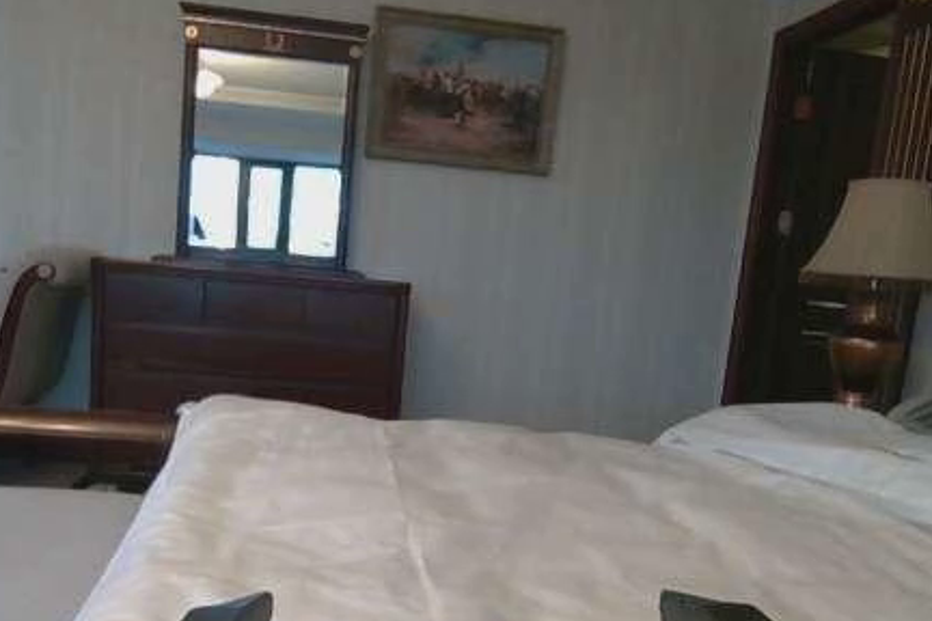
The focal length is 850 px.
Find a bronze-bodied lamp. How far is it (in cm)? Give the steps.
Position in the image: (881, 251)
Edges: (831, 362), (928, 185)
Span in the image = sqrt((928 - 831)^2 + (362 - 185)^2) = 202 px
Physical span ≈ 57.7 cm
Distance = focal length * physical span / span in the image = 850 * 57.7 / 202 = 242.8 cm
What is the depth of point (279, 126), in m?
3.445
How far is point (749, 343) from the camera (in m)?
3.783
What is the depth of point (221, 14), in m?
3.301
